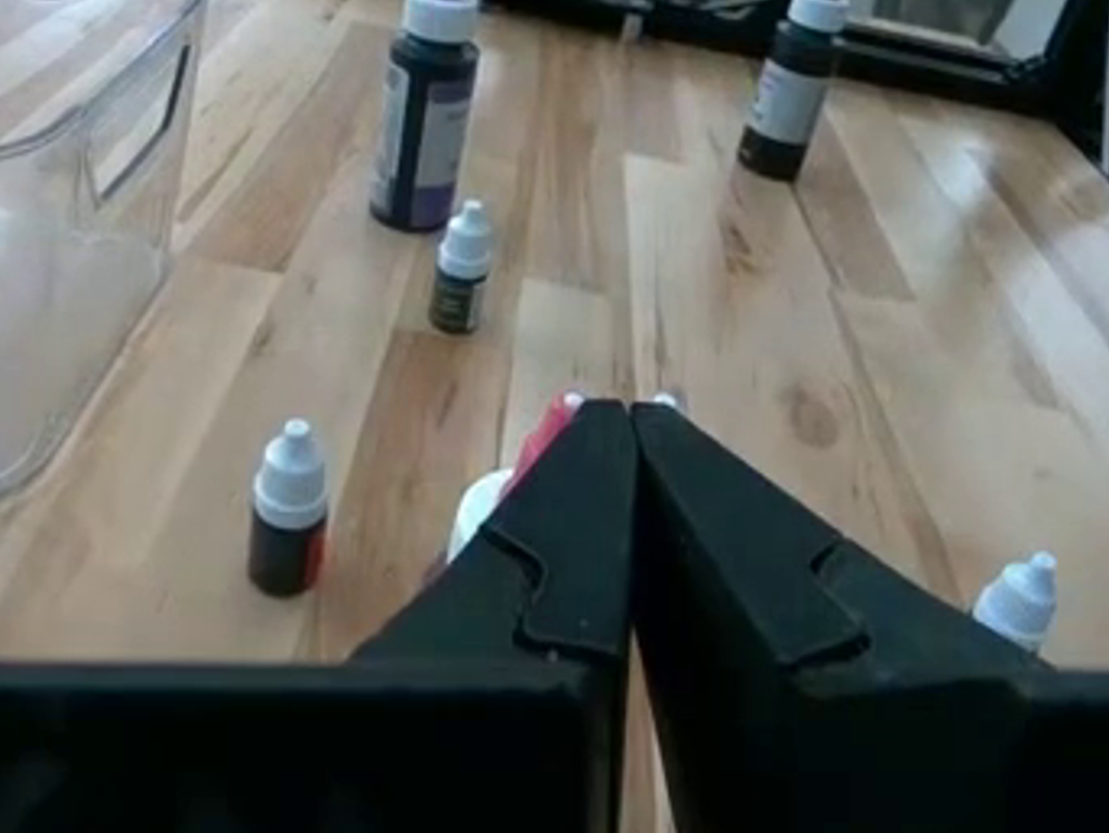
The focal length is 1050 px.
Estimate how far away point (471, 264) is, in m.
0.37
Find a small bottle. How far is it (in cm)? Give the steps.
Location: (432, 59)
Endpoints: (386, 72), (473, 88)
Size in the image = √((473 - 386)² + (88 - 72)²) = 88 px
Physical size ≈ 3.4 cm
Distance = focal length · physical size / size in the image = 1050 · 3.4 / 88 = 40.6 cm
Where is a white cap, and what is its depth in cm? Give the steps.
Location: (290, 491)
Endpoints: (290, 422), (290, 526)
Size in the image = 526 - 422 = 104 px
Physical size ≈ 2.5 cm
Distance = focal length · physical size / size in the image = 1050 · 2.5 / 104 = 25.2 cm
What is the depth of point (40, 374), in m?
0.29
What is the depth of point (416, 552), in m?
0.28
